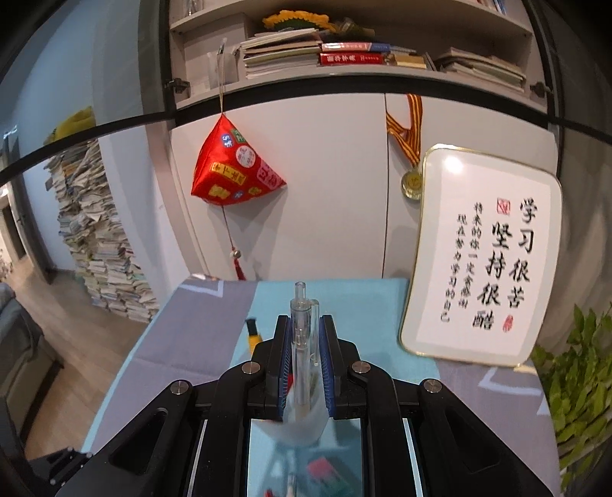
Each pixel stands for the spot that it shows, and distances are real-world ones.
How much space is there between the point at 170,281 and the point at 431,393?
77.0 centimetres

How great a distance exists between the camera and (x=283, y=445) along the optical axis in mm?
177

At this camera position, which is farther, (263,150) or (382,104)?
(263,150)

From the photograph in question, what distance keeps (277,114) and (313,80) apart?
111mm

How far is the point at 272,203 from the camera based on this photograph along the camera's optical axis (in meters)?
0.54

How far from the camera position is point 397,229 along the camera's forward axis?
0.53 m

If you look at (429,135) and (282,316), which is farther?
(429,135)

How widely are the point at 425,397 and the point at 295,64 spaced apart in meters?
0.60

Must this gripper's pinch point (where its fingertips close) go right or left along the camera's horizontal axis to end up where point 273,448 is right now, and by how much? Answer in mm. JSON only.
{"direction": "left", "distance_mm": 31}

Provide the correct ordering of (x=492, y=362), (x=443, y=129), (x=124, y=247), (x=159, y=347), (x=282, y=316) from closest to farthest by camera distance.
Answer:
(x=282, y=316) < (x=492, y=362) < (x=159, y=347) < (x=443, y=129) < (x=124, y=247)

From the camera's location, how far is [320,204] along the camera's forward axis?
0.53m

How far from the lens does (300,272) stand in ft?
2.12

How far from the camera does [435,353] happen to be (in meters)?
0.23

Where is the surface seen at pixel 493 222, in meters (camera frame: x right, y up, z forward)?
(0.202, 0.041, 0.189)

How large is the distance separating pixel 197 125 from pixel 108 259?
0.84 meters

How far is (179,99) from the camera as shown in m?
0.45

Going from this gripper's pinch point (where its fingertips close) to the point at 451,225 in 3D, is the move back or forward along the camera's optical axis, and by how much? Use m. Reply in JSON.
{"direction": "forward", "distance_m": 0.083}

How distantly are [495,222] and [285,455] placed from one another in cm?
31.8

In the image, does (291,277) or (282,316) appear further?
(291,277)

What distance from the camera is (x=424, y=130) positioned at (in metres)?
0.39

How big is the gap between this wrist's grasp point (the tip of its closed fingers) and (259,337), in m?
0.06

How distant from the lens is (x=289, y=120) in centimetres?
43.0

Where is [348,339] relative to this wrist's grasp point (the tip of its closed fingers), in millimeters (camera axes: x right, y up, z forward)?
(54, -62, 154)

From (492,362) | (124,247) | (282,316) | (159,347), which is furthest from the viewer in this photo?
(124,247)

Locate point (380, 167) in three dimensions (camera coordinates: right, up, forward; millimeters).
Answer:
(162, 200, 456)

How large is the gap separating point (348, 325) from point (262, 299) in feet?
0.46

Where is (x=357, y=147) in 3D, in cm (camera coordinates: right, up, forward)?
(11.1, 23.7, 44.2)
